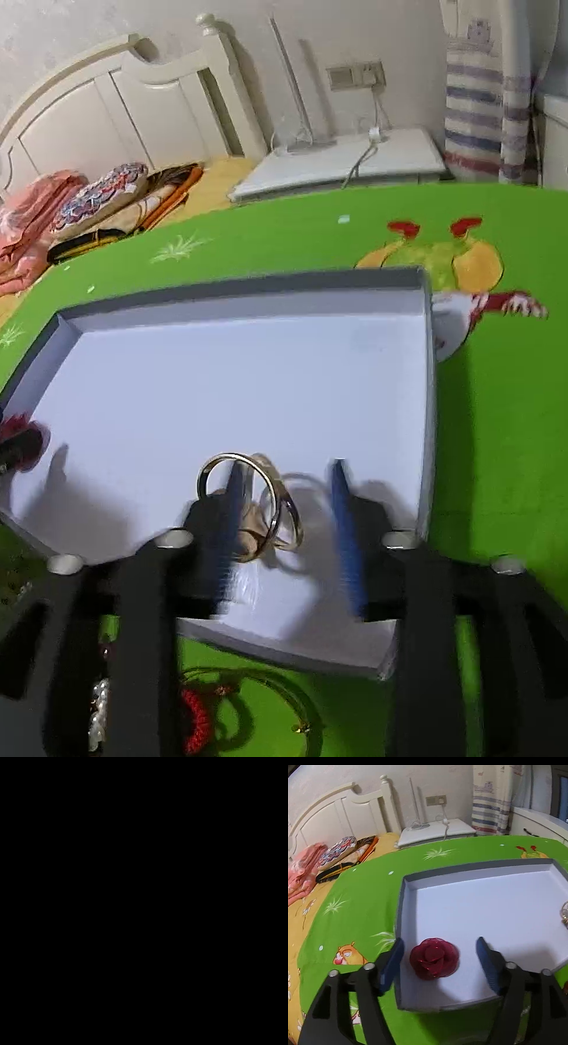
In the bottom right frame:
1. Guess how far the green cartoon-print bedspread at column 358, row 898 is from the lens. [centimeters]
23.3 cm
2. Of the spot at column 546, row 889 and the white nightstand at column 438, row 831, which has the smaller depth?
the spot at column 546, row 889
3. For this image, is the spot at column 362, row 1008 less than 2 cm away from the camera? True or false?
false
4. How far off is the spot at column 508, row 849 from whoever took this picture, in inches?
10.0 in
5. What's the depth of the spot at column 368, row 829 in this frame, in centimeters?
96.8 cm
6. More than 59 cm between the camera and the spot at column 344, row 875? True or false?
false
